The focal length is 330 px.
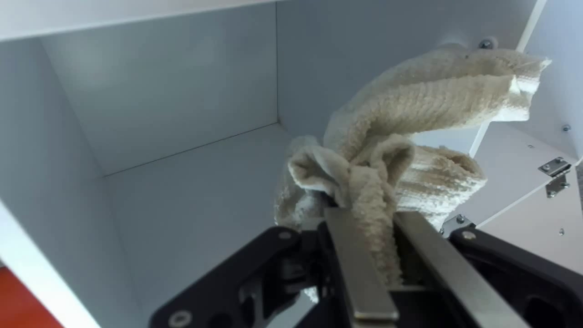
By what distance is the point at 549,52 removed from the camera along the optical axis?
446 millimetres

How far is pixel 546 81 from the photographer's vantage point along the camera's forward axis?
461mm

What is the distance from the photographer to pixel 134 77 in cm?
37.5

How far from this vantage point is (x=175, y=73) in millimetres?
395

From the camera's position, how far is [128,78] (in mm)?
373
